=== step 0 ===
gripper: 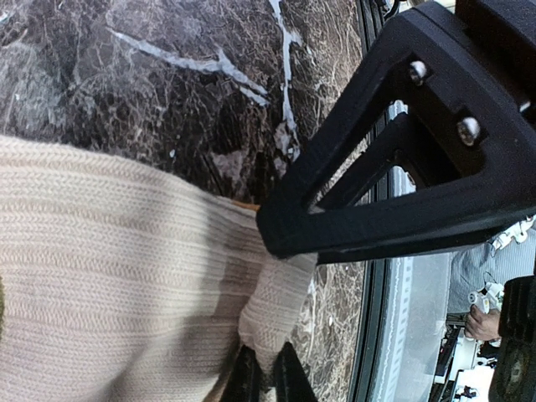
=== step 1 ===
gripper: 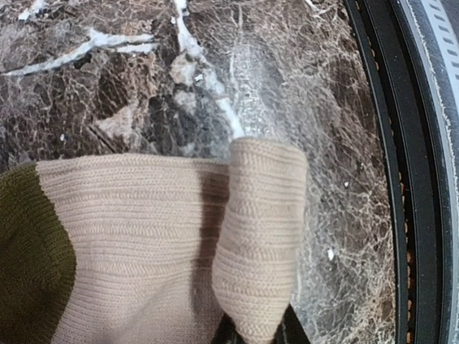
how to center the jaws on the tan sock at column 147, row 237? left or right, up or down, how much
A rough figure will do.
Left 36 millimeters, then up 28 millimeters.

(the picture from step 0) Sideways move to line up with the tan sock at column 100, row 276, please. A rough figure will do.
Left 39 millimeters.

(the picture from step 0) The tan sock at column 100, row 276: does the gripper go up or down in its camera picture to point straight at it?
Up.

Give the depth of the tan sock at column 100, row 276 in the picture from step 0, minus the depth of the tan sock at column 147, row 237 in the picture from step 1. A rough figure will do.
-26 millimeters.

